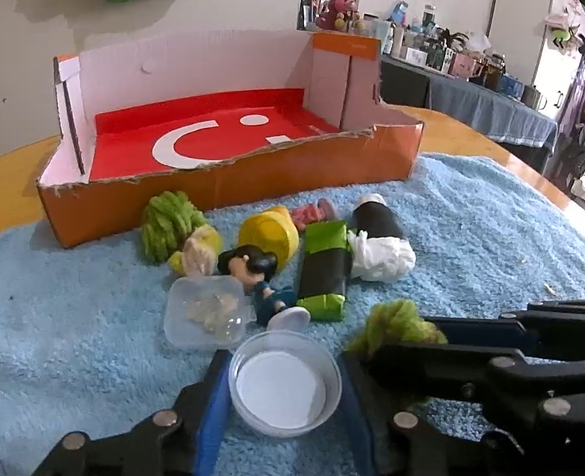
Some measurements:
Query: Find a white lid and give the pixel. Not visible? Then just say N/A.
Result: (282, 392)
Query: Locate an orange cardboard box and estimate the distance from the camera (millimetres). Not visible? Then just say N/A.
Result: (228, 180), 180 millimeters
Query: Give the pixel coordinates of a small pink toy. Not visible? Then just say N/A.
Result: (313, 213)
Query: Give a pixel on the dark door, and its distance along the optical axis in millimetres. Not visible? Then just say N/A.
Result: N/A
